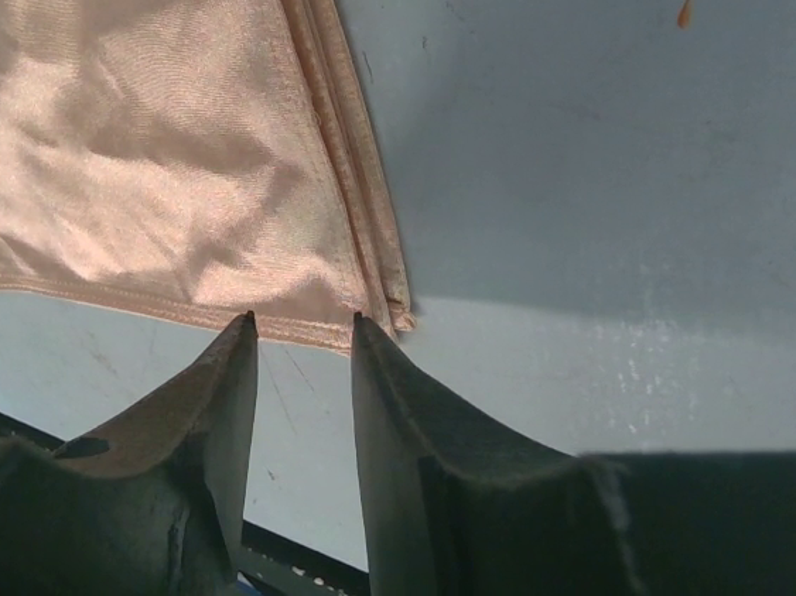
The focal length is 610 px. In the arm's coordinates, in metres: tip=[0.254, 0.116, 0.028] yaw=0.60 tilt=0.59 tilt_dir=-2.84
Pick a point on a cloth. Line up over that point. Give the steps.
Cloth: at (77, 76)
Where the gripper would land: (335, 288)
Error right in the image ≈ -0.083 m
Error up in the image ≈ 0.038 m
Image right, in the arm's axes = (cos(yaw), sin(yaw)) = (cos(0.60), sin(0.60)) = (0.825, 0.565)
Image up, in the arm's axes = (-sin(yaw), cos(yaw)) = (-0.565, 0.825)
Move = error right × image right + error up × image up = -0.083 × (0.825, 0.565) + 0.038 × (-0.565, 0.825) = (-0.090, -0.016) m
New position = tip + move = (0.254, 0.116) + (-0.090, -0.016) = (0.164, 0.100) m
Distance to move = √((-0.090)² + (-0.016)²) = 0.091 m
Lined up already (within 0.02 m)? 0.091 ≥ 0.02, so no
